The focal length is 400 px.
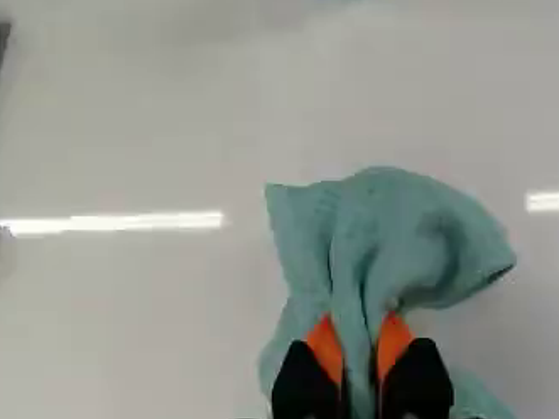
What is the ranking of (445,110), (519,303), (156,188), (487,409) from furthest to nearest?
1. (156,188)
2. (445,110)
3. (519,303)
4. (487,409)

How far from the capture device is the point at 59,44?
45.8 centimetres

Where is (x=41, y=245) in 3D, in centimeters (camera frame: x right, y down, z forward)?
(-18.9, 3.2, 36.5)

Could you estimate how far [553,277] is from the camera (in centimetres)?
24.0

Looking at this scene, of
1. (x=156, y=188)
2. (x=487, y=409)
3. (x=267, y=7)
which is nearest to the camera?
(x=487, y=409)

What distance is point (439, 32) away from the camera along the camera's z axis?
0.348m

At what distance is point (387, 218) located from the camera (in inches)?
7.17

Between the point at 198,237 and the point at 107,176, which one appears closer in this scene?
the point at 198,237

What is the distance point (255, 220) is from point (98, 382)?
16.0cm

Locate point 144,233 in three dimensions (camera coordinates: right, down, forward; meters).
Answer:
(-0.104, 0.021, 0.343)

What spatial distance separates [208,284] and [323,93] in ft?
0.602

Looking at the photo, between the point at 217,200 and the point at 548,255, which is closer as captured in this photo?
the point at 548,255

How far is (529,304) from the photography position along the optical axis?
23.8 centimetres

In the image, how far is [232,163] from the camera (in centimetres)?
34.9

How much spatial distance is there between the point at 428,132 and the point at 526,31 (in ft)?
0.419

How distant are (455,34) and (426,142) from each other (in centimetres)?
11.0

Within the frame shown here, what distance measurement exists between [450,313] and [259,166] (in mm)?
188

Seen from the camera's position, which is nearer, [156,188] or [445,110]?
[445,110]

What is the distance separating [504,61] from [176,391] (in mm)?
358

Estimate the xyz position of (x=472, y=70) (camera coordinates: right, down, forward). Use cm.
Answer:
(15.9, -11.6, 32.4)

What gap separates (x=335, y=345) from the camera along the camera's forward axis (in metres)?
0.155

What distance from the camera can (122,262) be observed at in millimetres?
337

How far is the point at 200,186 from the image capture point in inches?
13.68
